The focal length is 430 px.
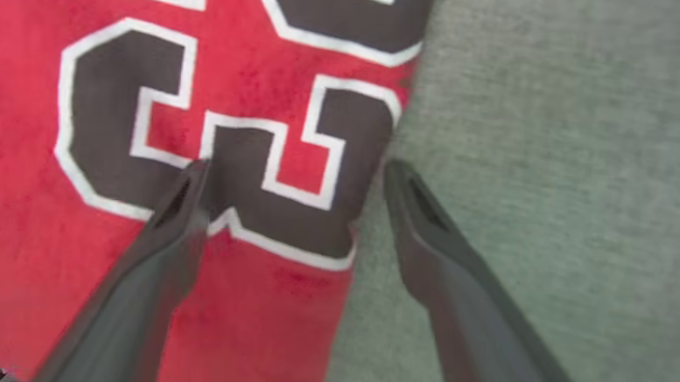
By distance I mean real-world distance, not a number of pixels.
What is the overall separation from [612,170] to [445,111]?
39 millimetres

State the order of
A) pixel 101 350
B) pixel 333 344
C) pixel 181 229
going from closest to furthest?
pixel 101 350 → pixel 181 229 → pixel 333 344

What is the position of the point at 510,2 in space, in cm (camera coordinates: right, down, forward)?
(3.8, -4.2, 9.6)

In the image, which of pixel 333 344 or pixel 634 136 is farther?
pixel 333 344

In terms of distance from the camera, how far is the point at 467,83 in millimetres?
103

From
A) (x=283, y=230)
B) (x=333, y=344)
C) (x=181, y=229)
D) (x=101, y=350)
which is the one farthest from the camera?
(x=333, y=344)

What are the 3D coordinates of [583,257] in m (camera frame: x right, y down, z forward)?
(0.057, 0.015, 0.109)

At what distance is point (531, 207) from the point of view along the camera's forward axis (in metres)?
0.108

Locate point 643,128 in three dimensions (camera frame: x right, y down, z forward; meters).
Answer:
(0.066, -0.014, 0.099)

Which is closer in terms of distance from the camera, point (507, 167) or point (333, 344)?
point (507, 167)

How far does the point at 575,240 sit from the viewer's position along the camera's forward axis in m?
0.108

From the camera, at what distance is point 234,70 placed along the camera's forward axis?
98 mm

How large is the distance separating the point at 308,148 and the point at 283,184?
0.011 metres

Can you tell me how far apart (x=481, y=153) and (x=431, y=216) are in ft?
0.083

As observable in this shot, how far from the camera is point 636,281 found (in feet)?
0.356

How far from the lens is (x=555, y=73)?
99 mm

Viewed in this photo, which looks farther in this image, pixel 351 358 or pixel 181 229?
pixel 351 358

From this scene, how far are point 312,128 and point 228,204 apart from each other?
0.095 feet

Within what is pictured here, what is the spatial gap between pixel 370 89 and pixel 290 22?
24mm

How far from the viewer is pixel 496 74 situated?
0.331 ft

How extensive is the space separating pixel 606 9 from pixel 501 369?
7.8 cm

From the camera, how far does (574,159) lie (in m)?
0.103

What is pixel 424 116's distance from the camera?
0.349 ft
